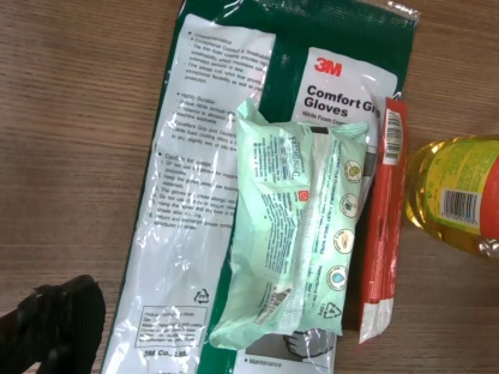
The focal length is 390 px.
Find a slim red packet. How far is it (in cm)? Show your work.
Position in the image: (382, 249)
Opposite edges: (373, 336), (396, 101)
Span in the image = sqrt((396 - 373)^2 + (336 - 101)^2) = 236 px
Real span ≈ 14.2 cm
Depth = focal length * real span / span in the image = 390 * 14.2 / 236 = 23.5 cm
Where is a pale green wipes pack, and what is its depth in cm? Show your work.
Position in the image: (301, 158)
Opposite edges: (277, 332), (302, 124)
Span in the image = sqrt((302 - 277)^2 + (332 - 124)^2) = 209 px
Real span ≈ 10.8 cm
Depth = focal length * real span / span in the image = 390 * 10.8 / 209 = 20.2 cm
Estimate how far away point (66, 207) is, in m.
0.208
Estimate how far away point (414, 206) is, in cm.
23.9
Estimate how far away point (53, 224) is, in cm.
20.7
